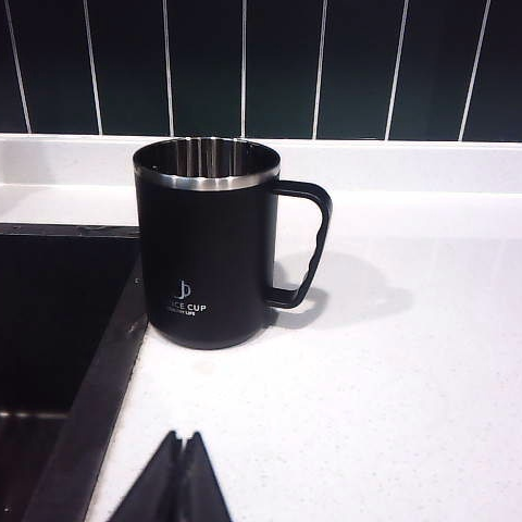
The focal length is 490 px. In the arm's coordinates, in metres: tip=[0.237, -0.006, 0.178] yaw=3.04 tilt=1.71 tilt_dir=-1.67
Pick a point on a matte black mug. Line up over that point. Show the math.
Matte black mug: pixel (206, 245)
Spot straight below the gripper: below the image
Offset right in the image ≈ -0.010 m
Offset up in the image ≈ 0.170 m
Image right, in the arm's axes = (cos(yaw), sin(yaw)) = (cos(3.04), sin(3.04)) = (-0.995, 0.101)
Image up, in the arm's axes = (-sin(yaw), cos(yaw)) = (-0.101, -0.995)
Move = offset right · image right + offset up · image up = -0.010 · (-0.995, 0.101) + 0.170 · (-0.101, -0.995) = (-0.007, -0.170) m
Target = tip + move = (0.237, -0.006) + (-0.007, -0.170) = (0.230, -0.176) m
Distance to move = √((-0.007)² + (-0.170)²) = 0.170 m
Already lined up (within 0.02 m)? 0.170 ≥ 0.02, so no
